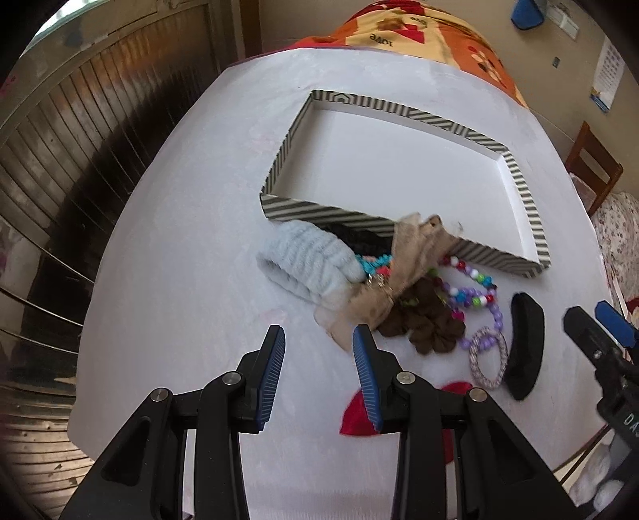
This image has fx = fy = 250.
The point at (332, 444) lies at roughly 15.8 cm from the camera.
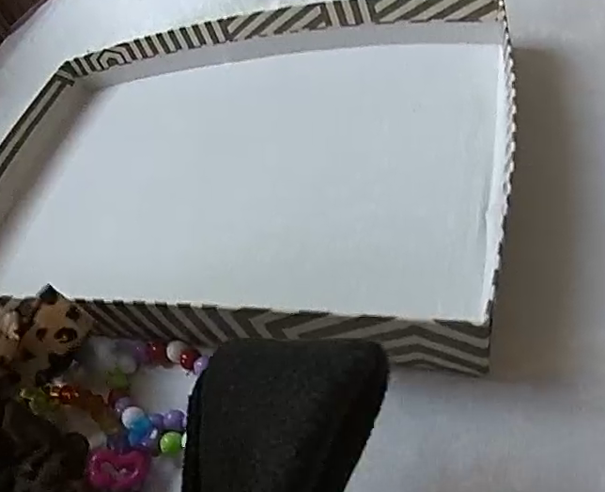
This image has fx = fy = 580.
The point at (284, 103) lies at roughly 34.4 cm from the camera.
